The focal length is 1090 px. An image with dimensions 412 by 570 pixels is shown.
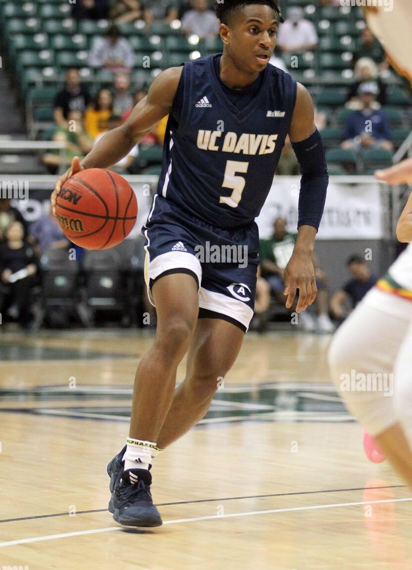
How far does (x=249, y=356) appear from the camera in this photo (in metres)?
11.6

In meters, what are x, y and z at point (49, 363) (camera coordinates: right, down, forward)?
(-1.50, 0.76, 10.53)

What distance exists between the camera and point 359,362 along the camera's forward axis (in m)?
2.64

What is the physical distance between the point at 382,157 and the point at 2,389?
8493 millimetres

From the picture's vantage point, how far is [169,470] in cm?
545

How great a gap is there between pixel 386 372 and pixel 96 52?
15196 mm

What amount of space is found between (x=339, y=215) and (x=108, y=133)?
1055 cm

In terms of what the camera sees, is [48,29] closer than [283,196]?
No

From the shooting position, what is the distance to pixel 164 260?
439 cm

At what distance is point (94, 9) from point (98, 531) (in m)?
15.5

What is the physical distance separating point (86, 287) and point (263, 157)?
10.1 meters

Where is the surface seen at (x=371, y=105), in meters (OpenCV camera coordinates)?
(2.46, -2.67, 16.22)

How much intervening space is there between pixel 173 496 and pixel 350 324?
2359 mm

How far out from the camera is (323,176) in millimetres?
4974

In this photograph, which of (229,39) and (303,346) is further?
(303,346)

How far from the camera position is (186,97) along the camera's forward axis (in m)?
4.65

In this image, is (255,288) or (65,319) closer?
(255,288)

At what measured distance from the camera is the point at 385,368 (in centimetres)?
267

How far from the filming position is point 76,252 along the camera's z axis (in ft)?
47.6

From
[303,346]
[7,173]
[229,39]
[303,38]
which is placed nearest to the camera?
[229,39]

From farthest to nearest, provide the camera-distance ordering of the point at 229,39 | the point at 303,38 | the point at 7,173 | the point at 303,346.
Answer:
the point at 303,38 → the point at 7,173 → the point at 303,346 → the point at 229,39

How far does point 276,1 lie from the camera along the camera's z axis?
15.1 ft

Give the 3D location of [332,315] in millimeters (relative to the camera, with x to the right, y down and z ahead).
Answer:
(1740, 420, 15004)
